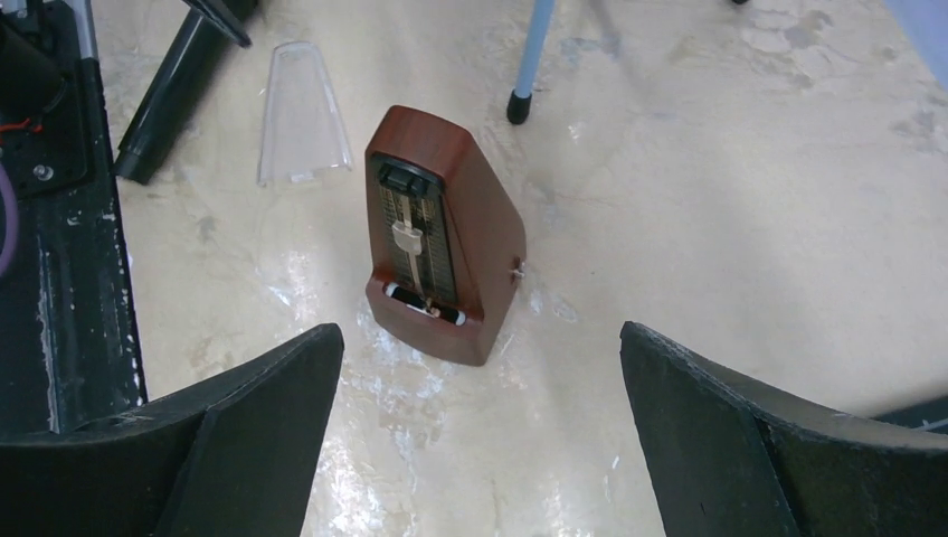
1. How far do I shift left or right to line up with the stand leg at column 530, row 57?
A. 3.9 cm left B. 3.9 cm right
B
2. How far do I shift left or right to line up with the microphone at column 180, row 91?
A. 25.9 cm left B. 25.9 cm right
A
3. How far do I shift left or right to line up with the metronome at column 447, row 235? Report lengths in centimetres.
1.4 cm left
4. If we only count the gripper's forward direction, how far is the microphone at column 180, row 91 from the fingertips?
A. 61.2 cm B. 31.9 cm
B
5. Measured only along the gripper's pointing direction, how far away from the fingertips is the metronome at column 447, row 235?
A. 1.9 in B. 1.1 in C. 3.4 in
C
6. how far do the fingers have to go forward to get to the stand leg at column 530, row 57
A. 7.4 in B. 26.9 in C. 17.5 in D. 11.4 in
D
